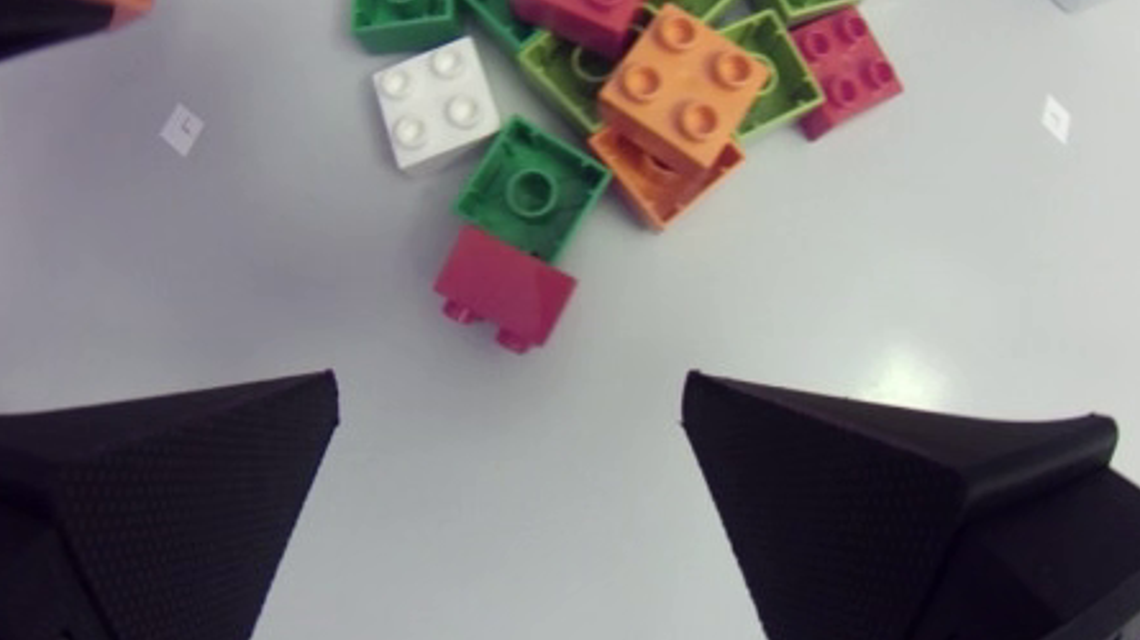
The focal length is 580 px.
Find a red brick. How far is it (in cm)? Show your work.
Location: (505, 285)
Edges: (445, 264), (557, 320)
Size in the image = √((557 − 445)² + (320 − 264)²) = 125 px
True size ≈ 3.1 cm
Distance = focal length × true size / size in the image = 580 × 3.1 / 125 = 14.4 cm
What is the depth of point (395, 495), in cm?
17.3
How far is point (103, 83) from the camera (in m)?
0.20
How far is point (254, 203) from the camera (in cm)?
18.8
